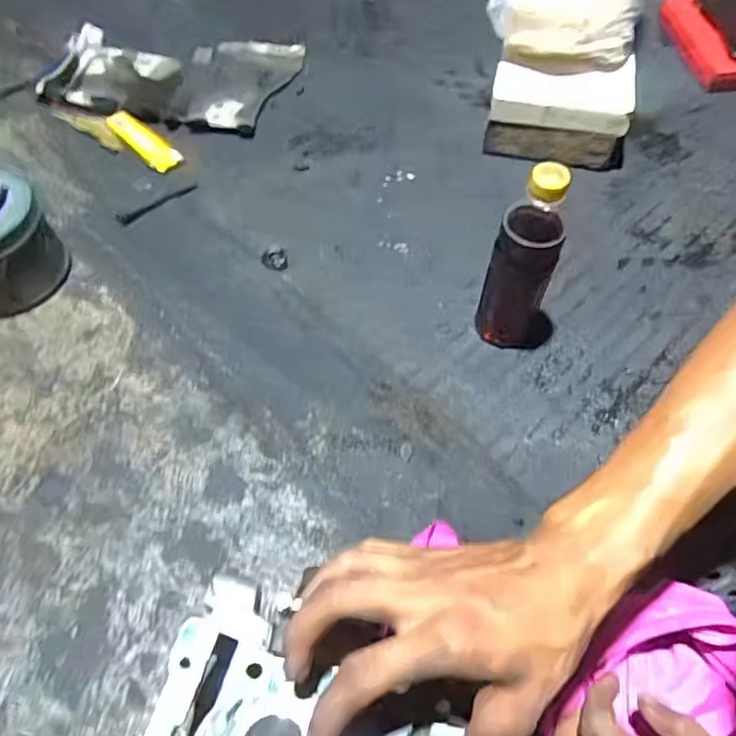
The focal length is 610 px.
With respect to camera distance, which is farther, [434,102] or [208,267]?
[434,102]

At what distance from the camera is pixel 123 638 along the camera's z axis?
0.420m

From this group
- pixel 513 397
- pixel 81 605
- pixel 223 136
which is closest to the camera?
pixel 81 605

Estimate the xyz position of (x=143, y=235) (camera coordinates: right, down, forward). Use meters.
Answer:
(-0.242, -0.143, 0.656)

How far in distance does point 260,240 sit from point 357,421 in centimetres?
25.7

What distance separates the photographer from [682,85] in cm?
80.6

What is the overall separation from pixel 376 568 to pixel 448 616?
4.2 centimetres

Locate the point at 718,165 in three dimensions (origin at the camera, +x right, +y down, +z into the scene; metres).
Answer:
(0.424, -0.246, 0.740)

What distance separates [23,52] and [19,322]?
0.579 metres

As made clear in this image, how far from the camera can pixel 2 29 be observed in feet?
3.066

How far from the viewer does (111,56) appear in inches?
33.65

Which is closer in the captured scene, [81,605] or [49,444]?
[81,605]

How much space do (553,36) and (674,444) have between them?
535mm

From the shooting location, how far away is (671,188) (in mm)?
717

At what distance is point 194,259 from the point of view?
2.079 ft

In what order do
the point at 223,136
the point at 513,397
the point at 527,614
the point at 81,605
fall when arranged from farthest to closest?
the point at 223,136, the point at 513,397, the point at 81,605, the point at 527,614

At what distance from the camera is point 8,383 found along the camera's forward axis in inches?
21.16

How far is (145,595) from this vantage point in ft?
1.431

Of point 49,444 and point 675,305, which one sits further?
point 675,305

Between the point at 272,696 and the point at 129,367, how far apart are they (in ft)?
1.082

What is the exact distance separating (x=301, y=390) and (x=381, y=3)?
30.31 inches

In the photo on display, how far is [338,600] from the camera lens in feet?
0.920

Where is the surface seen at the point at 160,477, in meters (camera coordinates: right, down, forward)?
(-0.165, 0.087, 0.486)
